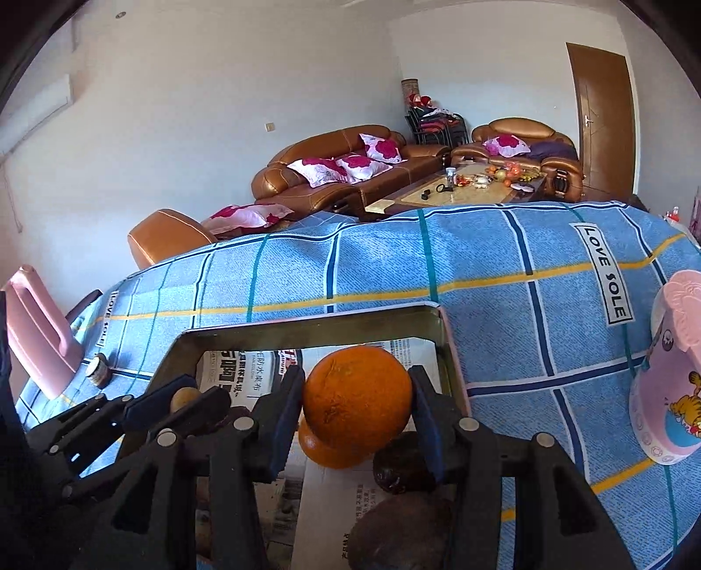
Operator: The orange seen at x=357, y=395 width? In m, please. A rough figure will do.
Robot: about 0.04 metres
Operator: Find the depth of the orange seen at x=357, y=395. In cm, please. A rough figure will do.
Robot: about 9 centimetres
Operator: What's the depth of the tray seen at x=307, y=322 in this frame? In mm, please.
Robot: about 176 millimetres
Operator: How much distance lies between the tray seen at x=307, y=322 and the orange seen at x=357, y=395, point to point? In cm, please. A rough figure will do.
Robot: about 9 centimetres
